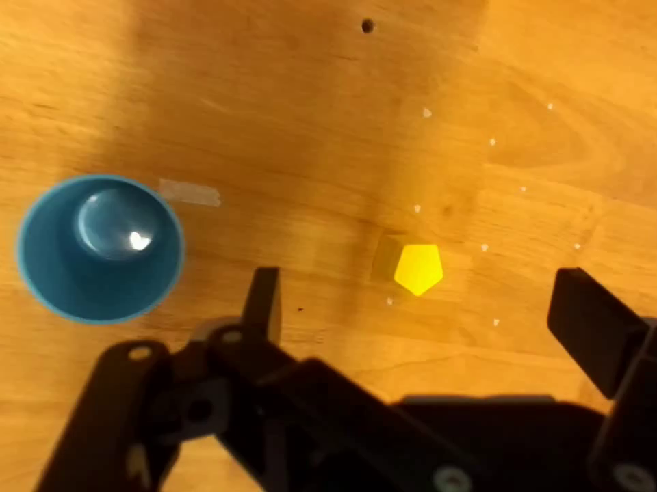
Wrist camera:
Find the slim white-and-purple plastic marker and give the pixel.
I can't spot any slim white-and-purple plastic marker.

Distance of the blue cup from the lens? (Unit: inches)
Around 13.9 in.

